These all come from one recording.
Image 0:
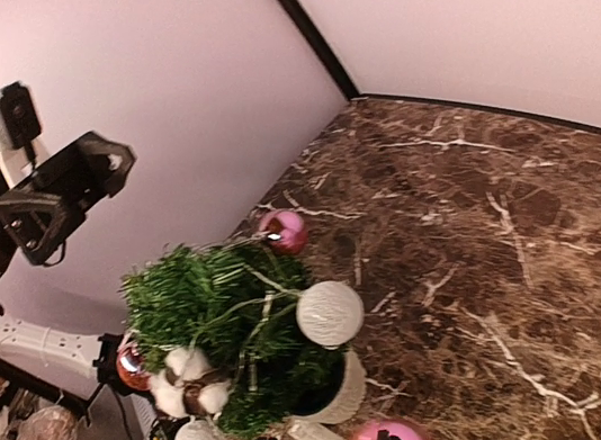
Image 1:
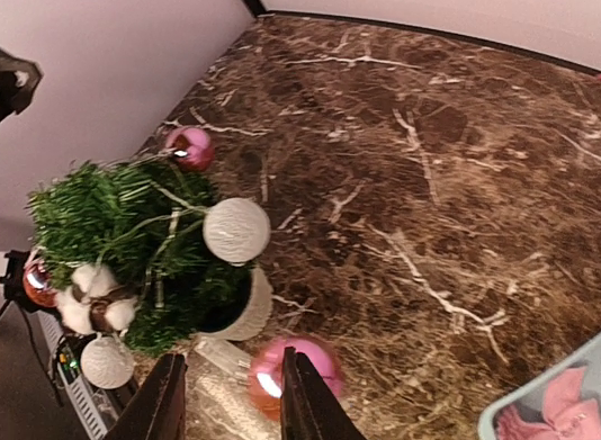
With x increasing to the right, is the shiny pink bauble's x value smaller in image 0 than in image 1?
no

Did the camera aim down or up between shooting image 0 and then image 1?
down

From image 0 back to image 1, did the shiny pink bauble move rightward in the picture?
no

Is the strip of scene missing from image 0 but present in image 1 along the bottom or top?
bottom

